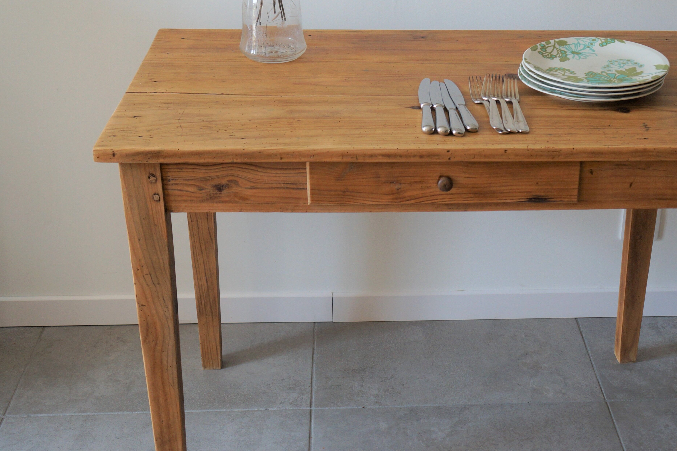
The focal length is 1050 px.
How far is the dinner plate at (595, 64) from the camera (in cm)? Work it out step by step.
Edge pixels: (521, 60), (668, 60)
Real span ~ 23.9 cm
Apparent span = 668 - 521 = 147 px
Distance from the camera = focal length * real span / apparent span = 1050 * 23.9 / 147 = 170.7 cm
